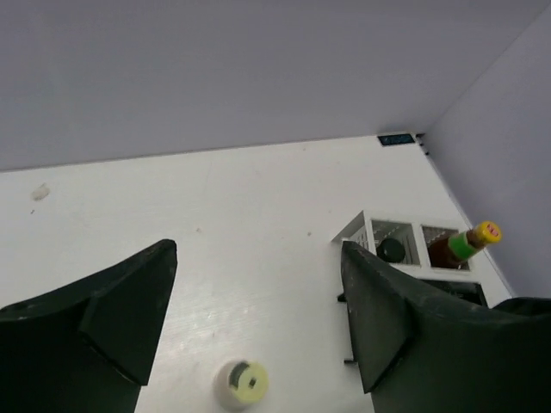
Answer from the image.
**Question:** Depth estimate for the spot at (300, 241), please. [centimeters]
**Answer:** 63.4

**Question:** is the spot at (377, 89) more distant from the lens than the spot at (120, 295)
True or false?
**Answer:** True.

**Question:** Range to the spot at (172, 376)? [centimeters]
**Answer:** 47.8

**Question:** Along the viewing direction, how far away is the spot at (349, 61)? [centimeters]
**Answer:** 58.8

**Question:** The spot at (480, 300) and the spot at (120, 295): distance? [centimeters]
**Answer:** 56.5

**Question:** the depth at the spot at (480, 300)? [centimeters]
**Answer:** 51.0

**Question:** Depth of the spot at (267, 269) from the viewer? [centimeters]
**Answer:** 59.2

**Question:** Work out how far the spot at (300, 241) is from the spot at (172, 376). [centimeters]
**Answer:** 30.7

